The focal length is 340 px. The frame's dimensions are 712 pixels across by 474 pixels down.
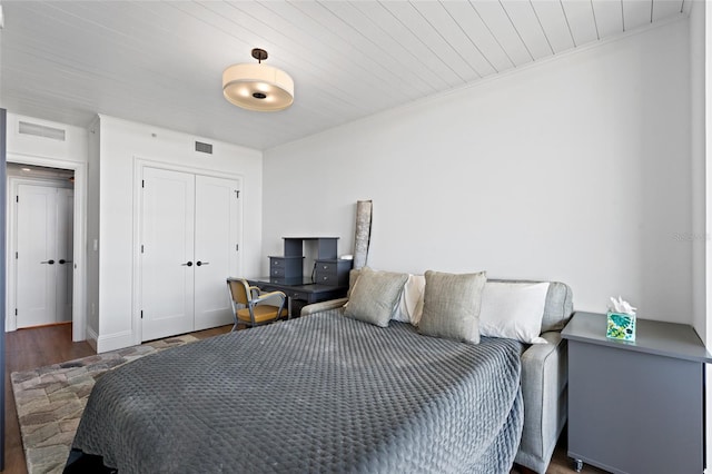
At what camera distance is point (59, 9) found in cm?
205

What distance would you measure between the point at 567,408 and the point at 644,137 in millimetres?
1785

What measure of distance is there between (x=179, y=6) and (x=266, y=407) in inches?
89.0

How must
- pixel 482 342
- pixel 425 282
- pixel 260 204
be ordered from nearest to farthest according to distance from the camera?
pixel 482 342 < pixel 425 282 < pixel 260 204

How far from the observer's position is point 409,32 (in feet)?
7.53

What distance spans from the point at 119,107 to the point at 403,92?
2.92m

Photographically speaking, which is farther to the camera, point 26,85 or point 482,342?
point 26,85

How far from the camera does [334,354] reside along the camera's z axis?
79.4 inches

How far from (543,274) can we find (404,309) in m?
1.10

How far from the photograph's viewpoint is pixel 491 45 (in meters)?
2.43

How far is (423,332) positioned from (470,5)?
6.85 ft

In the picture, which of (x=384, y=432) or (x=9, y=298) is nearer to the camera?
(x=384, y=432)

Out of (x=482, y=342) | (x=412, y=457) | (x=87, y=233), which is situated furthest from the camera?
(x=87, y=233)

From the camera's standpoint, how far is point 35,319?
4984 millimetres

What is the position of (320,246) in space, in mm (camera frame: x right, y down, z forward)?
(-410, 111, 3980)

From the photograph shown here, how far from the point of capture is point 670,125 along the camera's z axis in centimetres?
213

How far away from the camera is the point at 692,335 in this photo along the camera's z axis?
187cm

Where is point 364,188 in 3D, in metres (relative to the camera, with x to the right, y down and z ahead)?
(0.09, -0.54, 3.83)

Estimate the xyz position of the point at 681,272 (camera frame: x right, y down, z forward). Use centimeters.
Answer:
(199, 21, 209)

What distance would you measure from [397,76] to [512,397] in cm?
251

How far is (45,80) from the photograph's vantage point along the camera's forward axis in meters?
2.94

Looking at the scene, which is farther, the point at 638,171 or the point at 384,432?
the point at 638,171

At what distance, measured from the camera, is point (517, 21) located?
2.19 m
